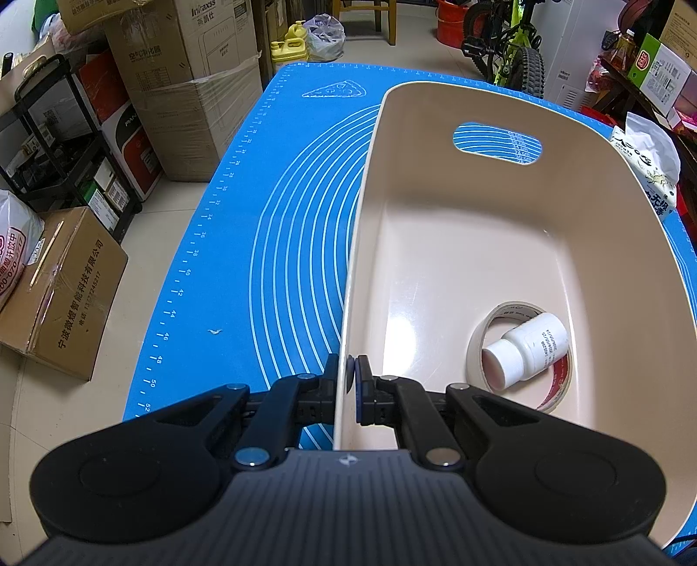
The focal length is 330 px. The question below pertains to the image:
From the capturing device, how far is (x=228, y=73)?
0.710 m

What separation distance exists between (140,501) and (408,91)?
24.5 centimetres

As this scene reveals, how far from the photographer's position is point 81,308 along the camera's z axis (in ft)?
1.934

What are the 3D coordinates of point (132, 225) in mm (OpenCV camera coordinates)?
(-687, -185, 850)

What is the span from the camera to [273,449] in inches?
2.37

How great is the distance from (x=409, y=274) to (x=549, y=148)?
0.164m

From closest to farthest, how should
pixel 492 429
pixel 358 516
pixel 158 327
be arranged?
pixel 358 516 < pixel 492 429 < pixel 158 327

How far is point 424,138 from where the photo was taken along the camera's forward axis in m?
0.232

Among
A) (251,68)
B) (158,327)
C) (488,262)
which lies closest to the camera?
(158,327)

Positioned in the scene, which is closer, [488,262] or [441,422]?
[441,422]

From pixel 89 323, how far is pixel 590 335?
946 mm

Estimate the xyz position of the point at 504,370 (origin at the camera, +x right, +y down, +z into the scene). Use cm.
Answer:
(9.7, 5.4, 18.3)

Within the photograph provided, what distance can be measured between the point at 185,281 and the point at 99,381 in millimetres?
666

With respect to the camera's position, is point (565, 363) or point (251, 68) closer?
point (565, 363)

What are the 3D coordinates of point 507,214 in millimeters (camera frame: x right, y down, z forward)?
(148, -66, 277)

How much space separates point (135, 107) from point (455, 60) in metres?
1.585

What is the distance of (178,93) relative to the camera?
0.635 meters

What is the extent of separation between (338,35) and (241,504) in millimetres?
1752

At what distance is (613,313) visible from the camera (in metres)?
0.188

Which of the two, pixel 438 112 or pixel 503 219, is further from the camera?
pixel 503 219

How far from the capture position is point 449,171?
0.841 feet

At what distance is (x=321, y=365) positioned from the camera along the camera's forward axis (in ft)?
0.717

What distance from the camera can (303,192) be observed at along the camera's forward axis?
29.4 cm
